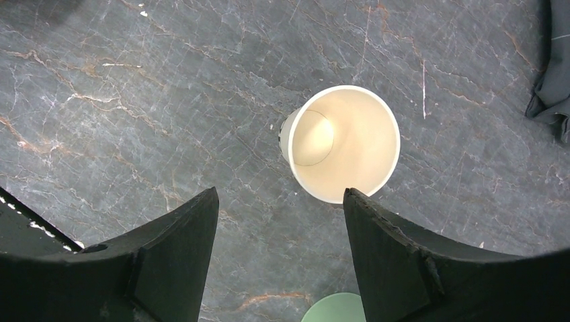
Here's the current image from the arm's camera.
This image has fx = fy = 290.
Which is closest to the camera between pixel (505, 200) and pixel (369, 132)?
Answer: Pixel (369, 132) is closer.
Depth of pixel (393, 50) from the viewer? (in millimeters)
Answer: The depth is 329 millimeters.
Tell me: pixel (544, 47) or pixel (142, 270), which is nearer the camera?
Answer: Pixel (142, 270) sits closer.
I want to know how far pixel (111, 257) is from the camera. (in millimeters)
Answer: Close to 61 millimeters.
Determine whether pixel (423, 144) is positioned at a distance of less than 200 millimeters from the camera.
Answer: no
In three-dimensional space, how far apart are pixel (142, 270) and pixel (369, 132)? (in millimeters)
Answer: ~221 millimeters
